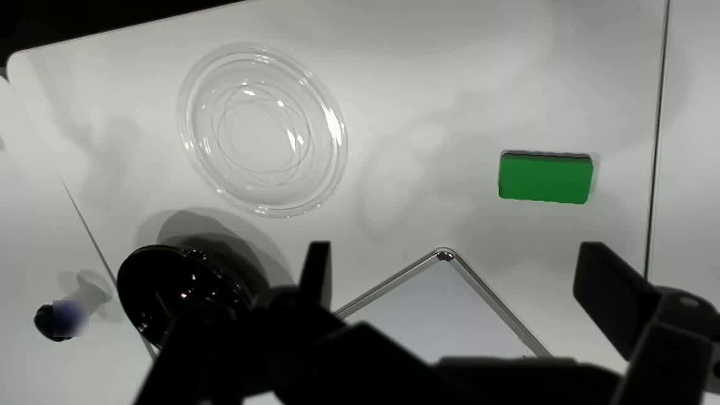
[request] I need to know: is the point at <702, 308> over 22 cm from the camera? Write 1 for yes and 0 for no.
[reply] 0
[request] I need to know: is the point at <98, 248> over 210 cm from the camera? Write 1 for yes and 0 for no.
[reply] 0
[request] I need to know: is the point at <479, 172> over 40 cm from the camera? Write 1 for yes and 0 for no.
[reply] 1
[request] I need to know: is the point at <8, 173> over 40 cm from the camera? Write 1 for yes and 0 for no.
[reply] 1
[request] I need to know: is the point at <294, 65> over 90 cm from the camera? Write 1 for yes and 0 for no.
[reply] 0
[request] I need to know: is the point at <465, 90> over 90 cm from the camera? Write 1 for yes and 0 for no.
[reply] 0
